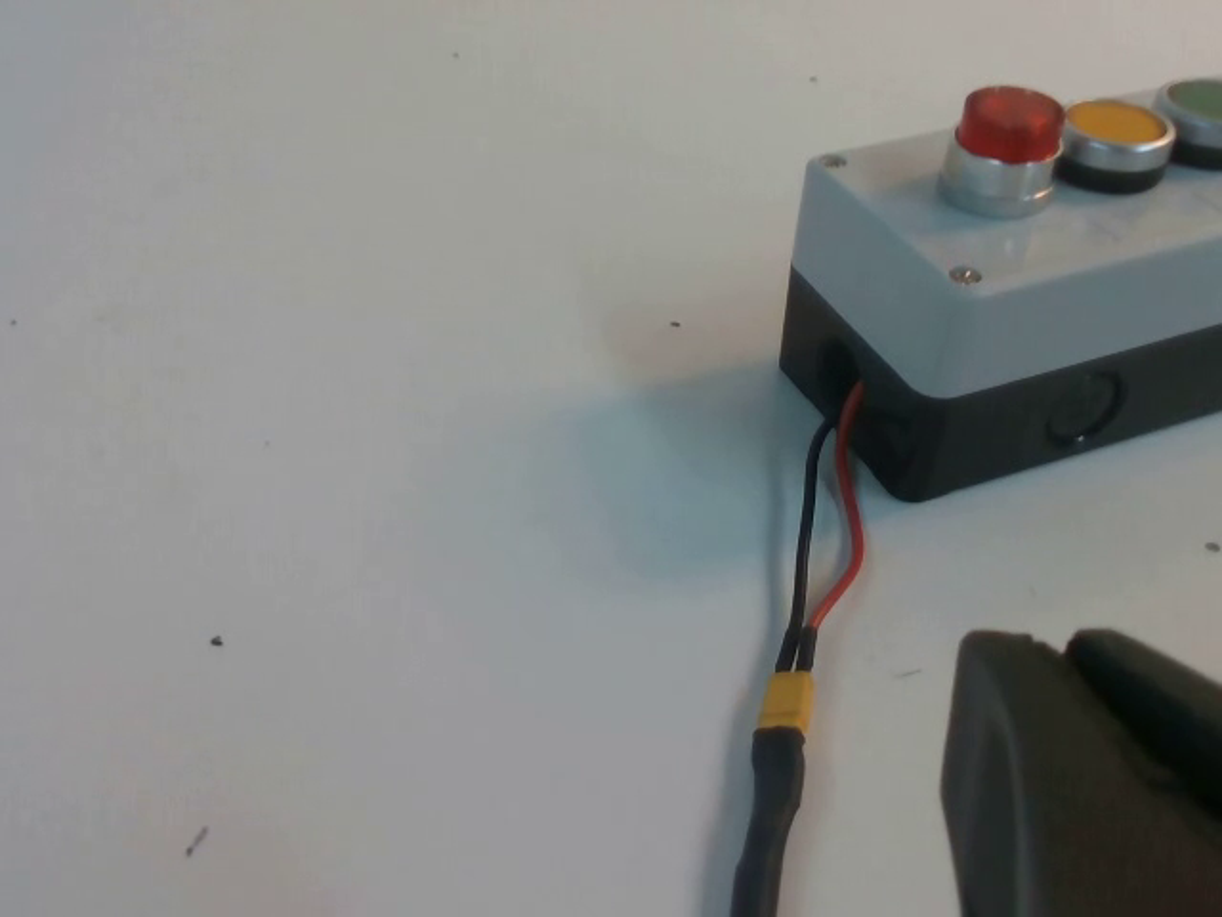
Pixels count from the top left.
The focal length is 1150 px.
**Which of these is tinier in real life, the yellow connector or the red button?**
yellow connector

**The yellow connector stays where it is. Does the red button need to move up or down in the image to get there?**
down

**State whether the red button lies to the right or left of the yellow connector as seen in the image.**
right

